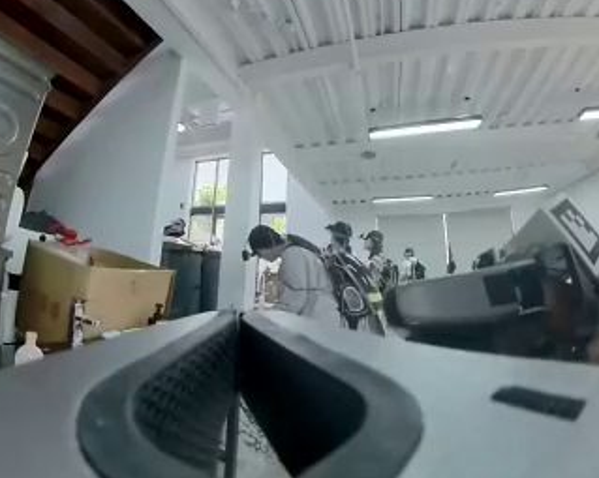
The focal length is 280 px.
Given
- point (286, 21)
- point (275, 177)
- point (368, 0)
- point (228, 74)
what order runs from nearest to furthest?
point (368, 0) < point (286, 21) < point (228, 74) < point (275, 177)

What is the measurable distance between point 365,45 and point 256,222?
1726 mm

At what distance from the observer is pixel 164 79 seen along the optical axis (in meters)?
1.685

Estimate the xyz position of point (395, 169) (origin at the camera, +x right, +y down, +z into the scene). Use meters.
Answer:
(1.676, -1.145, 4.785)

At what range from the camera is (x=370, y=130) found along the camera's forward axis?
291.9 cm

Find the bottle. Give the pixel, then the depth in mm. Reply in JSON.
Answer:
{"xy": [29, 351], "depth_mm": 523}

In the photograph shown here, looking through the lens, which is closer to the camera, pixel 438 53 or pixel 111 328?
pixel 111 328

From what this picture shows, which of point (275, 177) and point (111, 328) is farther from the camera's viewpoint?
point (275, 177)

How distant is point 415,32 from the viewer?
1810mm

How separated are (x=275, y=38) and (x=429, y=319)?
2.361 m

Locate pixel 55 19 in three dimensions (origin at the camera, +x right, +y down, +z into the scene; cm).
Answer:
(-147.2, -131.8, 98.3)

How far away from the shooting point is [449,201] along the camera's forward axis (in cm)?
479.1

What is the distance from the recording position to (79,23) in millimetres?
1148

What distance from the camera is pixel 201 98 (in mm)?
2413

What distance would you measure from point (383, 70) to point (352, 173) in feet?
8.601

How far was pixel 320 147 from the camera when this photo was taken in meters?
3.966

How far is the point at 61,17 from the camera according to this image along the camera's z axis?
3.315 ft

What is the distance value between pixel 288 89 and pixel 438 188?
3.241 metres
